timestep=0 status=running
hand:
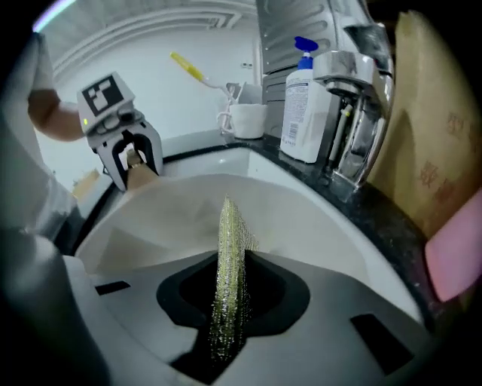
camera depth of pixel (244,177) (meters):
0.18
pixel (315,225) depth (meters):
0.12
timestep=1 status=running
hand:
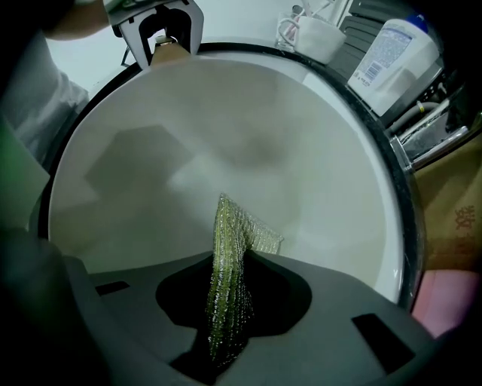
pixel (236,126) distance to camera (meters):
0.14
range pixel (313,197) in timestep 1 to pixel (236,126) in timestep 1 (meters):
0.13
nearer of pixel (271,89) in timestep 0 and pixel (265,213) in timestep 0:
pixel (265,213) in timestep 0
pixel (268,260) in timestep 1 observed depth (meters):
0.08
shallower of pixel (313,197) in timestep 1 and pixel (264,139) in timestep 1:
pixel (313,197) in timestep 1
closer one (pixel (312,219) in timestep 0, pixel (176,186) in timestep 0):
pixel (312,219) in timestep 0
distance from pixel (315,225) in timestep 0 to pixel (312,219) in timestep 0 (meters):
0.01
